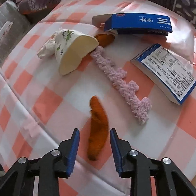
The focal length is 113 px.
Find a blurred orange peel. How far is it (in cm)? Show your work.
Position in the image: (97, 116)
Edges: (96, 160), (100, 102)
Size in the image = √((100 - 96)² + (160 - 102)²) = 58 px
Actual size ≈ 8.4 cm
Distance = focal length × actual size / size in the image = 113 × 8.4 / 58 = 16.4 cm
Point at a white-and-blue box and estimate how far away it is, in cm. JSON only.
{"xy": [166, 71], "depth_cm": 13.2}
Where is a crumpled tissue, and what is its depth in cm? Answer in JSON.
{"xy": [46, 47], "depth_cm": 20.3}
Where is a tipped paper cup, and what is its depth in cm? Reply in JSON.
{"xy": [73, 49], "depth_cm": 15.7}
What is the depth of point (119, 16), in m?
0.146
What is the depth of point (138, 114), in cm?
14.1
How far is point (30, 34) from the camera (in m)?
0.300
